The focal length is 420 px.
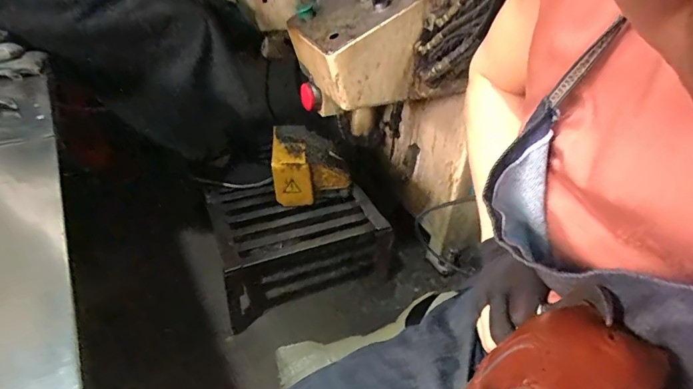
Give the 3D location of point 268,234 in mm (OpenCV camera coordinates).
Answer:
(-211, 109, 1147)

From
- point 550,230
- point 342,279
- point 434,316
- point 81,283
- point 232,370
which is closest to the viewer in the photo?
point 550,230

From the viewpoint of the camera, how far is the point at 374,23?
2.637ft

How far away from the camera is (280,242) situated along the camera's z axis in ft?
3.670

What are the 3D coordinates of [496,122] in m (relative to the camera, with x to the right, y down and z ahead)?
(0.166, -0.079, 0.468)

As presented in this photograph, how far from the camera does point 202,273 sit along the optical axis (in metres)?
1.170

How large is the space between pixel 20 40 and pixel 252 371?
0.972m

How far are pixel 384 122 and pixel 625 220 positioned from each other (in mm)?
1157

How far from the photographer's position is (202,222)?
3.809 feet

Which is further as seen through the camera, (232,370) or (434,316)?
(232,370)

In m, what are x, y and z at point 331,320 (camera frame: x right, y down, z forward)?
(-0.046, 0.391, 1.309)

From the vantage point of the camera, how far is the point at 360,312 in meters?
1.332

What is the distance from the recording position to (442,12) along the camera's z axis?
0.827 m

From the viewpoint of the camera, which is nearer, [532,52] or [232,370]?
[532,52]

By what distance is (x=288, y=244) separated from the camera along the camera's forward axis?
1096 millimetres

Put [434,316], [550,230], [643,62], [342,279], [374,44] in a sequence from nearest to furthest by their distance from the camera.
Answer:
[643,62] → [550,230] → [434,316] → [374,44] → [342,279]

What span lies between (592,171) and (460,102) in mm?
871

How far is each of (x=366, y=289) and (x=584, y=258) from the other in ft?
3.628

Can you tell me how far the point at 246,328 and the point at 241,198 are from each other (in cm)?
37.0

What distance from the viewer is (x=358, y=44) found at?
792 millimetres

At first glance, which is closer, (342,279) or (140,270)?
(140,270)

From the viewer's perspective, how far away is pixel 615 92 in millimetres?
245

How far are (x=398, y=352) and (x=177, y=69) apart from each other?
3.432 feet
